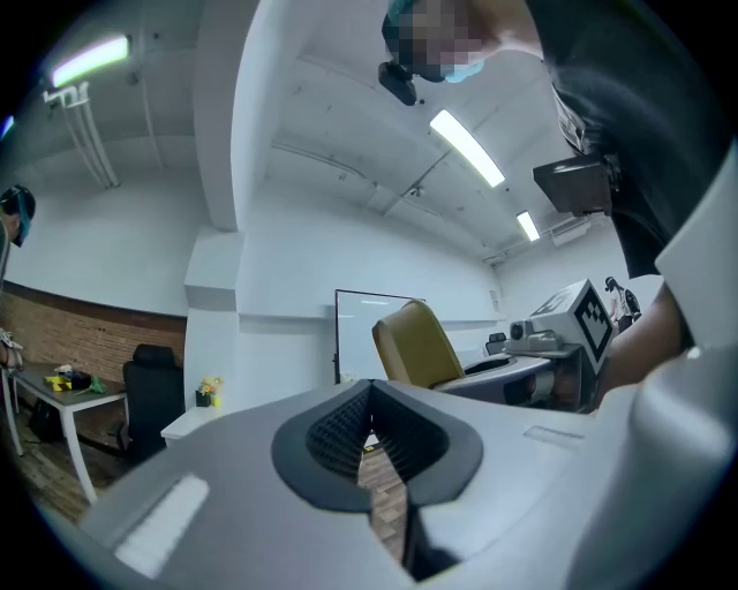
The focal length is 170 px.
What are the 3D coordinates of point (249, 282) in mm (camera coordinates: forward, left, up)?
(1316, 1019, 102)

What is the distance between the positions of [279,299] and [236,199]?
0.86 m

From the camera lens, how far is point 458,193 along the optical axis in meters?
2.24

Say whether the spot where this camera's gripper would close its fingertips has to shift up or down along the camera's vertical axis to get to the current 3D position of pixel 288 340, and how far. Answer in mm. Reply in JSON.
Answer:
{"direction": "down", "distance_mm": 370}

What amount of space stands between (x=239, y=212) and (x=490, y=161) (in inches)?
94.37

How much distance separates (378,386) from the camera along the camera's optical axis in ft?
0.32

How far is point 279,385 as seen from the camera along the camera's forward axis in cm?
134.3

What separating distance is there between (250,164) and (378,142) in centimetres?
133.8

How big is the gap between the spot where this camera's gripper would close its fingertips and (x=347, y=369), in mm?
1425

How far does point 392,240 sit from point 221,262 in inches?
78.43

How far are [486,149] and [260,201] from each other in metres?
2.37

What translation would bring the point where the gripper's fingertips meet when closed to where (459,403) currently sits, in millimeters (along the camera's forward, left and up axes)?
(-43, -33, 3)

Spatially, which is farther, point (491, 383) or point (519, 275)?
point (519, 275)

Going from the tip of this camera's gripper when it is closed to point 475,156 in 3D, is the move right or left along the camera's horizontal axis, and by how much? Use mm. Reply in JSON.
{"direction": "right", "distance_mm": 1043}

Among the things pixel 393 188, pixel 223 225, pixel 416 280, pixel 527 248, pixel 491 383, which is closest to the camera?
pixel 491 383

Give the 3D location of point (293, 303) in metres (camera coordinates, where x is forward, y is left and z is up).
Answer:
(1.467, 0.669, -0.079)

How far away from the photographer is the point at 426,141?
1.52m

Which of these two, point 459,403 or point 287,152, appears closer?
point 459,403

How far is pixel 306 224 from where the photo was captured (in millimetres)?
1744

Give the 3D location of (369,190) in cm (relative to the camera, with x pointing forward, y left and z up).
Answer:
(203.8, -0.5, 133.8)

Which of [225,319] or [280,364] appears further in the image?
[280,364]

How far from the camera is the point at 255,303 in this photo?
130.1cm

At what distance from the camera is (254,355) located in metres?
1.31

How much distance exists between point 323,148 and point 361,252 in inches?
51.09

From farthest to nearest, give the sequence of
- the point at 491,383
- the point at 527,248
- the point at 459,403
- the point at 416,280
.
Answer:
1. the point at 527,248
2. the point at 416,280
3. the point at 491,383
4. the point at 459,403

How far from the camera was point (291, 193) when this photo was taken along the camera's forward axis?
1.75 m

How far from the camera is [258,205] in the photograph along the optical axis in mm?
1511
